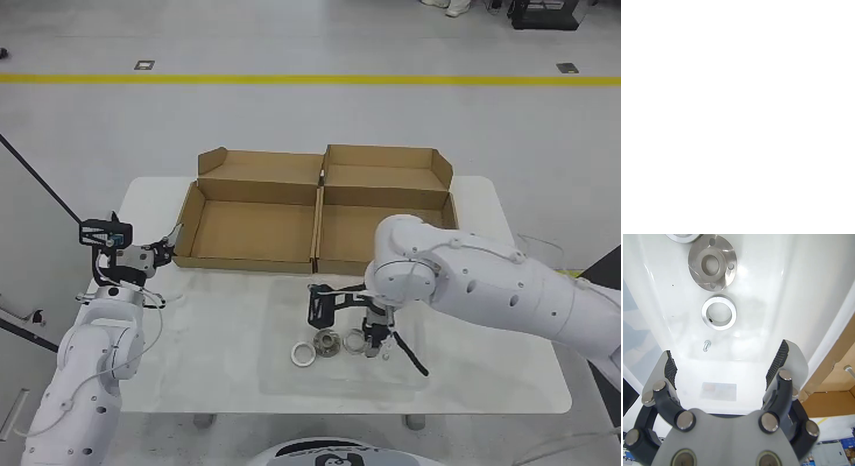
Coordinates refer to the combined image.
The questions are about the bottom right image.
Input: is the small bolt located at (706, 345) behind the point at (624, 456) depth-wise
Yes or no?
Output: No
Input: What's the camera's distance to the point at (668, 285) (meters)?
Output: 0.135 m
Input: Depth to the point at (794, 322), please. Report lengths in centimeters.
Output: 18.2 cm
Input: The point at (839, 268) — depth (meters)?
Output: 0.132 m
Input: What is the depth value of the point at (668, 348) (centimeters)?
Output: 20.7 cm
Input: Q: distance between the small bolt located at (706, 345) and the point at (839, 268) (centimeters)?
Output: 21.8 cm
